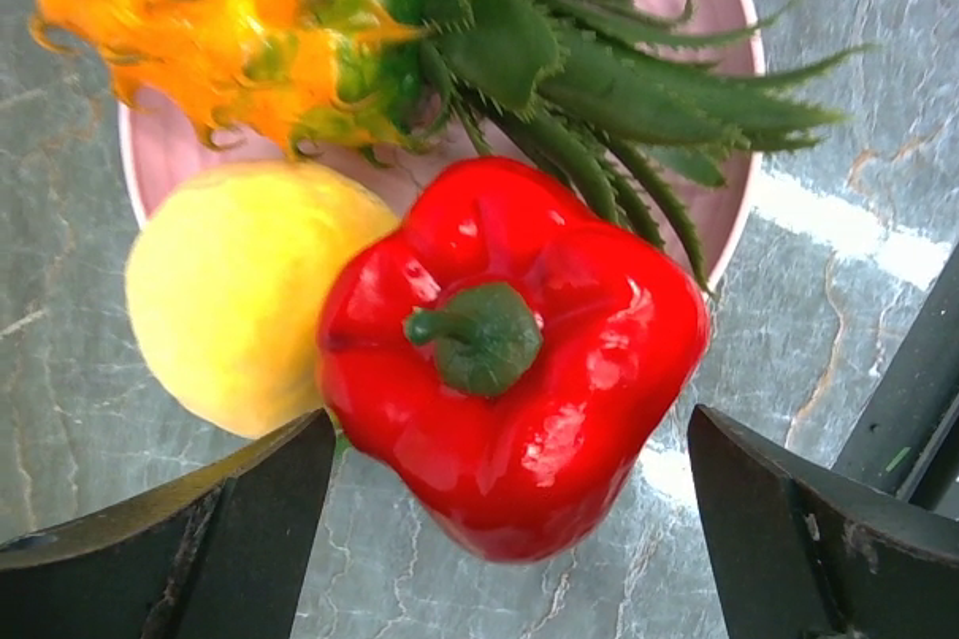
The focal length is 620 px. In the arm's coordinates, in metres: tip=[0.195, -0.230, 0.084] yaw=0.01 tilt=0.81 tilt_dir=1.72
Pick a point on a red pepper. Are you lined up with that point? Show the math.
Red pepper: pixel (512, 341)
Where the gripper would land if lowered straight down: (509, 425)
Gap right in the picture ≈ 0.006 m
Gap up in the picture ≈ 0.023 m
Picture right, in the arm's axes = (cos(yaw), sin(yaw)) = (cos(0.01), sin(0.01)) = (1.000, 0.010)
Picture up, in the arm's axes = (-sin(yaw), cos(yaw)) = (-0.010, 1.000)
Move = gap right * picture right + gap up * picture up = 0.006 * (1.000, 0.010) + 0.023 * (-0.010, 1.000) = (0.006, 0.023) m
New position = tip + move = (0.195, -0.230) + (0.006, 0.023) = (0.201, -0.207) m
Distance to move = sqrt(0.006^2 + 0.023^2) = 0.024 m
Lined up (within 0.02 m)? 0.024 >= 0.02, so no
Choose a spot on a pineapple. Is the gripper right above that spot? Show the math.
Pineapple: pixel (305, 53)
Where the gripper would land if lowered straight down: (509, 425)
Gap right in the picture ≈ -0.041 m
Gap up in the picture ≈ 0.082 m
Picture right, in the arm's axes = (cos(yaw), sin(yaw)) = (cos(0.01), sin(0.01)) = (1.000, 0.010)
Picture up, in the arm's axes = (-sin(yaw), cos(yaw)) = (-0.010, 1.000)
Move = gap right * picture right + gap up * picture up = -0.041 * (1.000, 0.010) + 0.082 * (-0.010, 1.000) = (-0.042, 0.082) m
New position = tip + move = (0.195, -0.230) + (-0.042, 0.082) = (0.153, -0.148) m
Distance to move = sqrt((-0.042)^2 + 0.082^2) = 0.092 m
Lined up (within 0.02 m)? 0.092 >= 0.02, so no
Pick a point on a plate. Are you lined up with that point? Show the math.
Plate: pixel (164, 154)
Where the gripper would land if lowered straight down: (509, 425)
Gap right in the picture ≈ -0.126 m
Gap up in the picture ≈ 0.079 m
Picture right, in the arm's axes = (cos(yaw), sin(yaw)) = (cos(0.01), sin(0.01)) = (1.000, 0.010)
Picture up, in the arm's axes = (-sin(yaw), cos(yaw)) = (-0.010, 1.000)
Move = gap right * picture right + gap up * picture up = -0.126 * (1.000, 0.010) + 0.079 * (-0.010, 1.000) = (-0.127, 0.078) m
New position = tip + move = (0.195, -0.230) + (-0.127, 0.078) = (0.068, -0.152) m
Distance to move = sqrt((-0.127)^2 + 0.078^2) = 0.149 m
Lined up (within 0.02 m)? 0.149 >= 0.02, so no
